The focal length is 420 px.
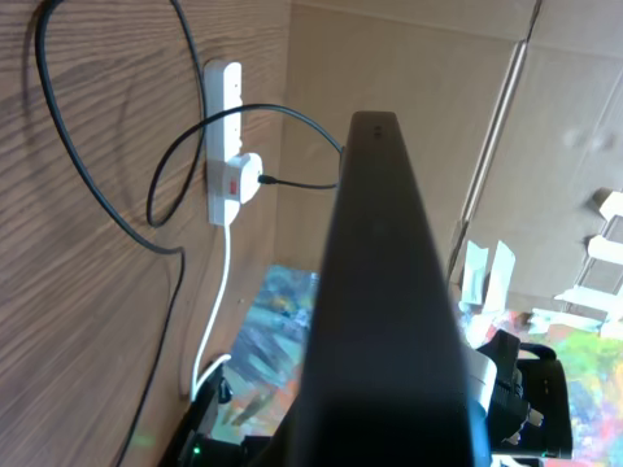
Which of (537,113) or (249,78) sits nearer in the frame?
(249,78)

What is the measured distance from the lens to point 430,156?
868 millimetres

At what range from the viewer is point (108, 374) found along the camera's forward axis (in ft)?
1.254

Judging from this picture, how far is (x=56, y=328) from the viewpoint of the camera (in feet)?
0.998

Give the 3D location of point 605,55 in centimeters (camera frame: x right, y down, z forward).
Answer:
(53.2, -32.3, 71.7)

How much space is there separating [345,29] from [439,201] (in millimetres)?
402

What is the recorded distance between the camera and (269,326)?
1.168 metres

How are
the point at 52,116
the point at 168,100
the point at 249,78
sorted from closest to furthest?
the point at 52,116, the point at 168,100, the point at 249,78

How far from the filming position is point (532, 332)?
1035 mm

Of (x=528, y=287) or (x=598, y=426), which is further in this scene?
(x=598, y=426)

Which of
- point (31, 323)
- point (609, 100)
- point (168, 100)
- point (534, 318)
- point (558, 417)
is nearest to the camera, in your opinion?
point (558, 417)

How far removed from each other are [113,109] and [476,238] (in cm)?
81.5

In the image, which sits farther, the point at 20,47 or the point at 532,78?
the point at 532,78

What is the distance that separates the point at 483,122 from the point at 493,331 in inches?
21.51

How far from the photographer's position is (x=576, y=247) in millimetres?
903

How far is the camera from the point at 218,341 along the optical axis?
0.694 meters

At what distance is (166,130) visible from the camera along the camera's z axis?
0.407m

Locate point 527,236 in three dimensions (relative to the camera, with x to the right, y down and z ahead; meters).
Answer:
(0.487, 0.007, 0.913)

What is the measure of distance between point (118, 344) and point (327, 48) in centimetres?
64.7

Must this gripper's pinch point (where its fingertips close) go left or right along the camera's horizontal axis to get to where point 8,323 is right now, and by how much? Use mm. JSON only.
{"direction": "left", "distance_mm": 184}

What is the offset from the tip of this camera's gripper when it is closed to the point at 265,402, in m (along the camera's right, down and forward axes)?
(-0.133, 0.441, 1.098)

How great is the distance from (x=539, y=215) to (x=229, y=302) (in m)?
0.676

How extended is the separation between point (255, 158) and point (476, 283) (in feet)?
2.265

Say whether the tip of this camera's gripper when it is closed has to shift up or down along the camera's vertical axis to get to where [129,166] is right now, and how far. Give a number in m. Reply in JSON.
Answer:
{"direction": "up", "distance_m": 0.089}

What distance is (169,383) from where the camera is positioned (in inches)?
20.56

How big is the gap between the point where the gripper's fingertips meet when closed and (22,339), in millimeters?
260

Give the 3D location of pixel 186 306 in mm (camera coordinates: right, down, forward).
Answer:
(-154, 91, 535)
